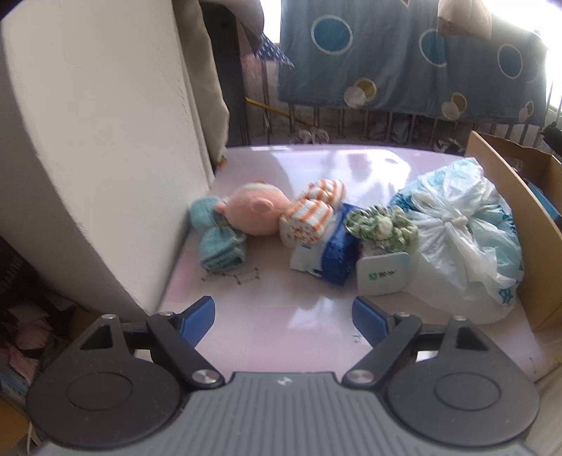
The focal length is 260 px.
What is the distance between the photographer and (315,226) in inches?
11.87

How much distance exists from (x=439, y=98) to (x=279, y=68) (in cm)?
91.8

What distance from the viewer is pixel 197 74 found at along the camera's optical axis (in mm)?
407

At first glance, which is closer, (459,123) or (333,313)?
(333,313)

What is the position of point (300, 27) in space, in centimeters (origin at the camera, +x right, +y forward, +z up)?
(8.7, 102.7, 107.7)

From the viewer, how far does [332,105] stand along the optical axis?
133.5 centimetres

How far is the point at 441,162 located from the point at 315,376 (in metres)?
0.622

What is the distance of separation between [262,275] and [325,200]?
131 mm

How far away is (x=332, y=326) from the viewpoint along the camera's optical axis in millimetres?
282

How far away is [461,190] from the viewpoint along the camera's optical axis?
0.926 ft

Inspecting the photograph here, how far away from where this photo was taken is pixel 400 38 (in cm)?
96.5

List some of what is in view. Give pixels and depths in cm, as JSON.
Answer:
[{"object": "big knotted plastic bag", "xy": [460, 239], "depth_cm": 25.2}, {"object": "round peach soft toy", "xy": [256, 210], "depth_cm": 34.7}, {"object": "pink table", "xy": [281, 337], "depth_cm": 27.8}]

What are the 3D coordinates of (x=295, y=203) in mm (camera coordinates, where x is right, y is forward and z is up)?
(16, 328, 41)

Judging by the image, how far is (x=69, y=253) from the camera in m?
0.241

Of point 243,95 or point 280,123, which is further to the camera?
point 280,123

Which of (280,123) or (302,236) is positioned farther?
(280,123)

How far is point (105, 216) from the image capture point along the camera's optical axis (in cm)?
23.8

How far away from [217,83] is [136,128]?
0.253 m
